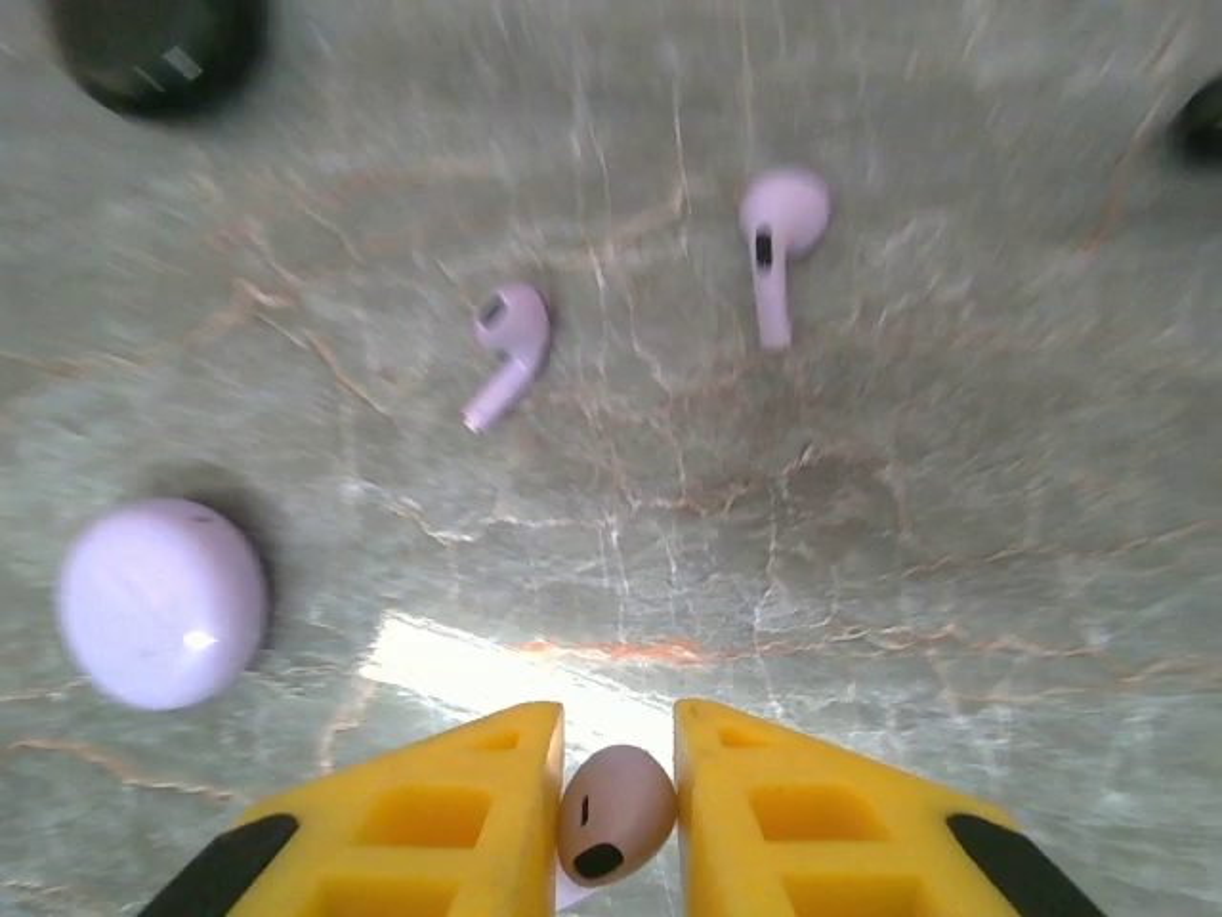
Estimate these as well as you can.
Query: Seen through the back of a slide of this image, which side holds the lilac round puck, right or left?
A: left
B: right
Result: B
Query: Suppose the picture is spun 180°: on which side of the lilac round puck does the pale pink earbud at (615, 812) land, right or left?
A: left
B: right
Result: A
